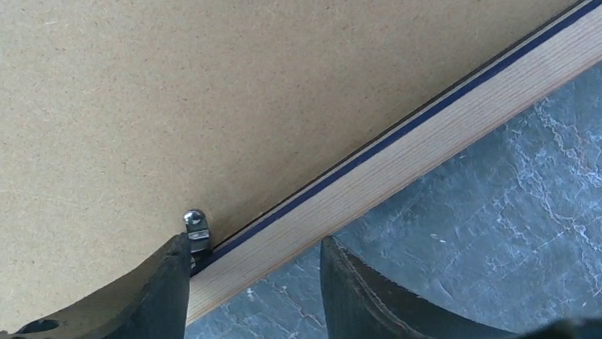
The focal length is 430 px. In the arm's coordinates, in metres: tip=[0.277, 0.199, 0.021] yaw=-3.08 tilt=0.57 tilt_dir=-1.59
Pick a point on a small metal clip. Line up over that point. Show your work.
Small metal clip: pixel (196, 227)
Going straight down, the gripper lands at: (256, 243)
Offset right in the picture: about -0.021 m
Offset up in the picture: about 0.005 m
Picture right, in the arm's axes = (cos(yaw), sin(yaw)) = (cos(-3.08), sin(-3.08)) = (-0.998, -0.062)
Picture up, in the arm's axes = (-sin(yaw), cos(yaw)) = (0.062, -0.998)
Move = offset right * picture right + offset up * picture up = -0.021 * (-0.998, -0.062) + 0.005 * (0.062, -0.998) = (0.021, -0.004) m
Target = tip + move = (0.277, 0.199) + (0.021, -0.004) = (0.298, 0.195) m
Length of the move = sqrt(0.021^2 + (-0.004)^2) = 0.021 m
Lined up before the move (within 0.02 m)? 0.021 >= 0.02, so no
